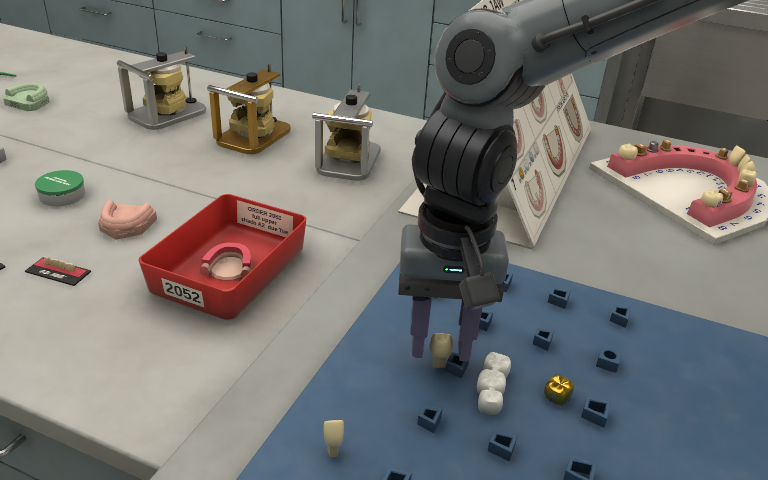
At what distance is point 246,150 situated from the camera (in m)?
1.146

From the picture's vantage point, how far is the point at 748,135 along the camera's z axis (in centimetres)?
275.4

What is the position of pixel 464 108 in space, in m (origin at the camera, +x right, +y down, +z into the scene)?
(0.064, -0.104, 0.560)

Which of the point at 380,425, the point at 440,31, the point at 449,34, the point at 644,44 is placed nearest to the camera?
the point at 449,34

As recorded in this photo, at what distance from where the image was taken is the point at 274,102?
1333 mm

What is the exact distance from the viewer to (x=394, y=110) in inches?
104.69

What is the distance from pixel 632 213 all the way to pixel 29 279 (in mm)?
807

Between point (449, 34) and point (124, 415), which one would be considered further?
point (124, 415)

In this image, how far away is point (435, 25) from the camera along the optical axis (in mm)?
2430

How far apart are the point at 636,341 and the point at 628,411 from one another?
4.34 inches

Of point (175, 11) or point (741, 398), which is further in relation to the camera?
point (175, 11)

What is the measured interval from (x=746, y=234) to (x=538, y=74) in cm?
61.5

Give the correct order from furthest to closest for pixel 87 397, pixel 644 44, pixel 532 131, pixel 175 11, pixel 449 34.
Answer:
1. pixel 175 11
2. pixel 644 44
3. pixel 532 131
4. pixel 87 397
5. pixel 449 34

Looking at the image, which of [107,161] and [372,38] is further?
[372,38]

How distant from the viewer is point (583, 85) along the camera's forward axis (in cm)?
232.5

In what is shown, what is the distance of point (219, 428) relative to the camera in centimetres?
65.3

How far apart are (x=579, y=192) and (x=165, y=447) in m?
0.694

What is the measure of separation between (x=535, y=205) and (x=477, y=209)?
1.264ft

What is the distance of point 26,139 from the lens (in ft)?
3.785

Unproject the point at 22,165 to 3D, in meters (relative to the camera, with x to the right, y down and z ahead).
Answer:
(-0.552, -0.114, 1.082)

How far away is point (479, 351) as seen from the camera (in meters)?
0.747

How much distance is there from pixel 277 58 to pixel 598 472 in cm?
239.6

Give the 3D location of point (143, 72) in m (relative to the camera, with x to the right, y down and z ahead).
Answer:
(-0.393, -0.274, 1.157)
